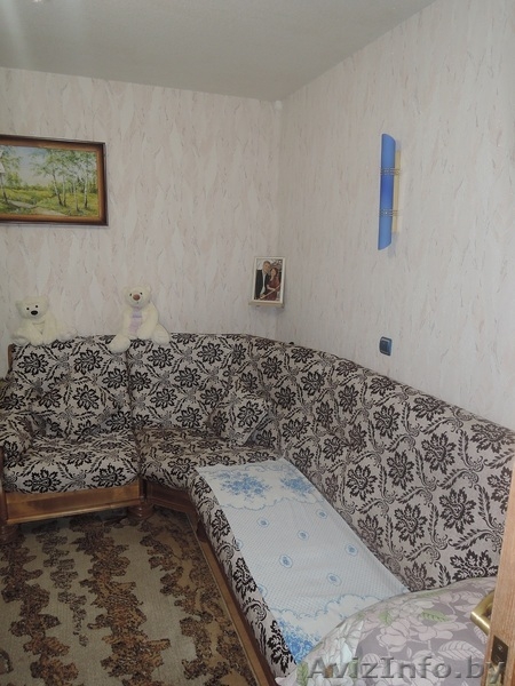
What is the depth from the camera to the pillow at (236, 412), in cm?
268.0
